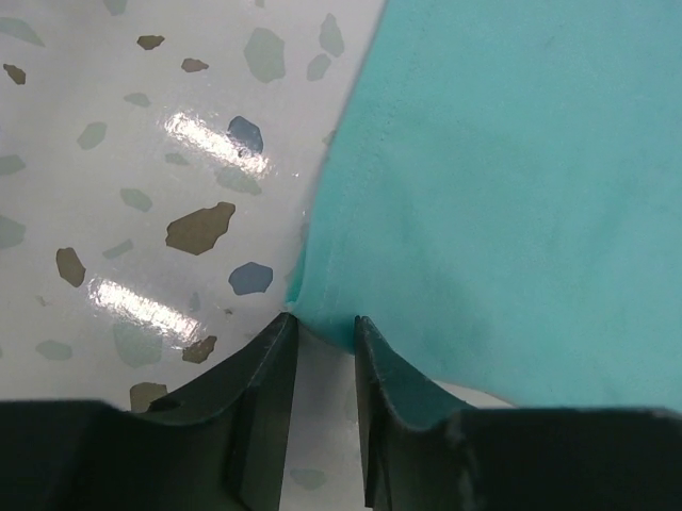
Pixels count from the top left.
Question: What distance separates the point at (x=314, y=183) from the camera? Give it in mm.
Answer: Roughly 155 mm.

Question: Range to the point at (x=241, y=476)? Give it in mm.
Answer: It's about 70 mm away.

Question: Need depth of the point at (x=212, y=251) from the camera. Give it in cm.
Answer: Roughly 14.9 cm.

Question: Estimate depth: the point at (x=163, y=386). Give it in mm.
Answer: Around 147 mm.

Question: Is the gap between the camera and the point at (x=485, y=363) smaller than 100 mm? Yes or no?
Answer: No.

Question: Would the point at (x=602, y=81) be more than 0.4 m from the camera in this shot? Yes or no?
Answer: No.

